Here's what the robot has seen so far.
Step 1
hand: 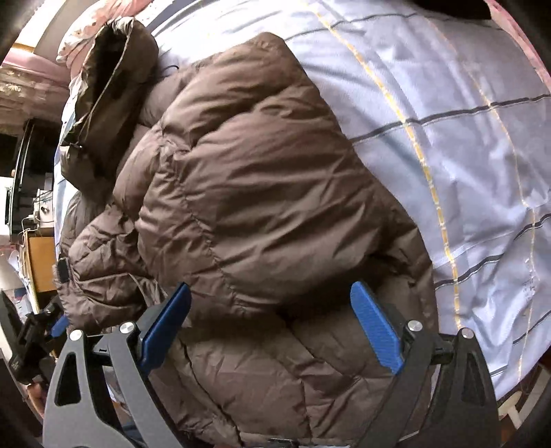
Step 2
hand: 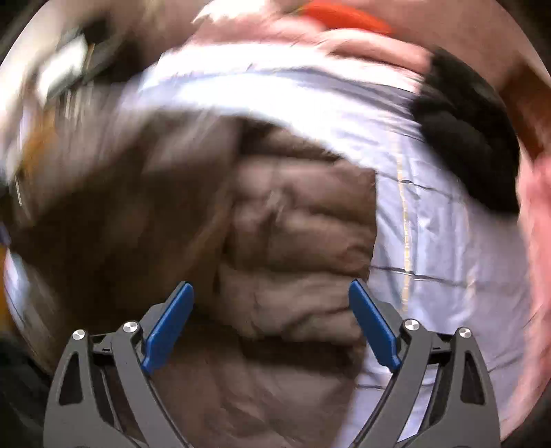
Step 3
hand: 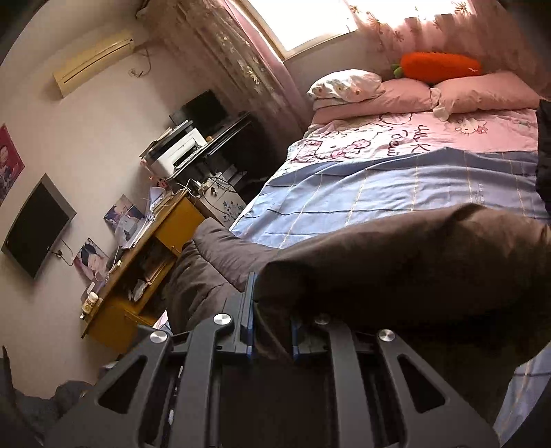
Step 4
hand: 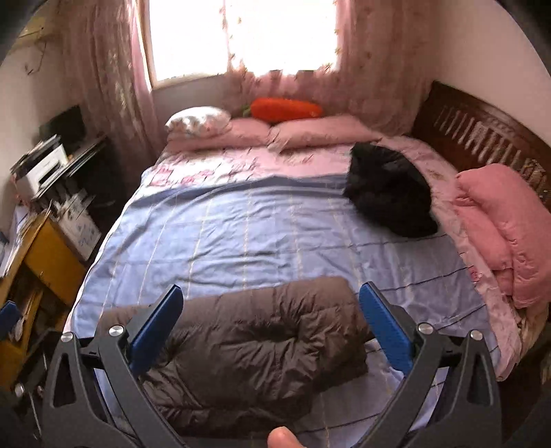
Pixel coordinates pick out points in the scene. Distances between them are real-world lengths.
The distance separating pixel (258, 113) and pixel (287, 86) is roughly 30 centimetres.
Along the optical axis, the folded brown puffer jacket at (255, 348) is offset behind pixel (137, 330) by 24 centimetres.
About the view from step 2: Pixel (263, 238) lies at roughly 20 centimetres from the camera.
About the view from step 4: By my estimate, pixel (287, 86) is 126 centimetres from the camera.
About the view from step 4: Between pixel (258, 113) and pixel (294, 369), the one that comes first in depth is pixel (294, 369).
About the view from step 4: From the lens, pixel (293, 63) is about 115 centimetres away.
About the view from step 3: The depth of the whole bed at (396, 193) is 45 centimetres.
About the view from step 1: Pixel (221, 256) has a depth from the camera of 13 centimetres.
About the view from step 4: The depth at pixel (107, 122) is 123 centimetres.
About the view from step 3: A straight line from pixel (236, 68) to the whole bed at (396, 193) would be 150 centimetres long.
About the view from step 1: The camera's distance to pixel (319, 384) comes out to 13 centimetres.
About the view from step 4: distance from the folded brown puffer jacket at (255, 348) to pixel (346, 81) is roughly 163 centimetres
